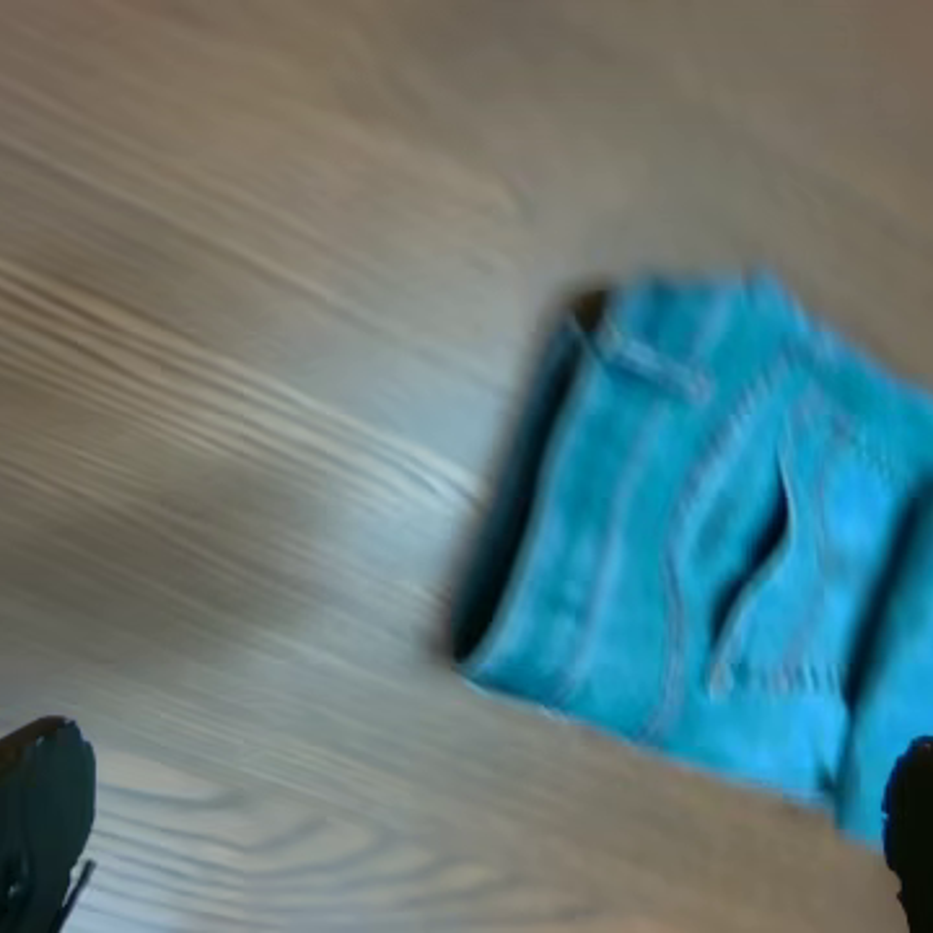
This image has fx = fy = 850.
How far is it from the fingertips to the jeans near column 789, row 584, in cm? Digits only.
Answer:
32.4
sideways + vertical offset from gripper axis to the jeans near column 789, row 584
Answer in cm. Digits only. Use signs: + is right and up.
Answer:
[13.6, -14.7]
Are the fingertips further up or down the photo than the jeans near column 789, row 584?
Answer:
down
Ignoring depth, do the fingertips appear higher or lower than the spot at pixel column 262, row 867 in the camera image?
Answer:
higher
